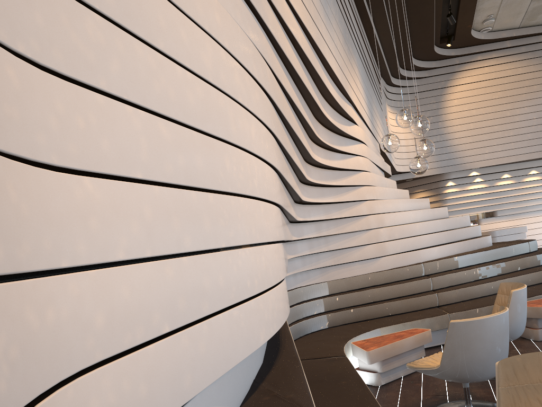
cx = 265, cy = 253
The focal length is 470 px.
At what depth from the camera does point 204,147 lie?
1.41 meters

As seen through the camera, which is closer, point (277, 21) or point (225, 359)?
point (225, 359)

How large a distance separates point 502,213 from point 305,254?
11.3 meters

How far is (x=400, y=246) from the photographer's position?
6.07 meters

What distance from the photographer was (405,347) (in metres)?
4.41

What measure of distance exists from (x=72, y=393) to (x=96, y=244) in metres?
0.28

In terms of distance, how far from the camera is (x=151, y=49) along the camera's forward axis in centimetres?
119

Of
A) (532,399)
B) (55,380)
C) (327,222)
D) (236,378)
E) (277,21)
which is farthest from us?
(327,222)

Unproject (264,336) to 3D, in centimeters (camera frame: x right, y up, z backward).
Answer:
(0, -30, -168)

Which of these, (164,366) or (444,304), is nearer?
(164,366)

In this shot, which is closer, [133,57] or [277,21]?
[133,57]

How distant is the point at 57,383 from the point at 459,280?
5.99m

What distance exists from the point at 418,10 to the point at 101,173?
1059 centimetres

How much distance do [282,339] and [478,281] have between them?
4560 mm

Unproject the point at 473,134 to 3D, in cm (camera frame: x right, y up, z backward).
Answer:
(577, 332, -1295)

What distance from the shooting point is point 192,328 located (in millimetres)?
1198

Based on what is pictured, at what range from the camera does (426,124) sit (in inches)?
155

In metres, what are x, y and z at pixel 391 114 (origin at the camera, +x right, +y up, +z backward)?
(3.44, 3.78, -12.69)

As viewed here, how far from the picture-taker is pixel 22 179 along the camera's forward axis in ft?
2.34

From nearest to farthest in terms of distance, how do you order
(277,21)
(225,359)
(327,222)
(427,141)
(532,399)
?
1. (225,359)
2. (532,399)
3. (277,21)
4. (427,141)
5. (327,222)

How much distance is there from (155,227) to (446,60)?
45.5 ft

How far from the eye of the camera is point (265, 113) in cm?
217

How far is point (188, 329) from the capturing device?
3.86ft
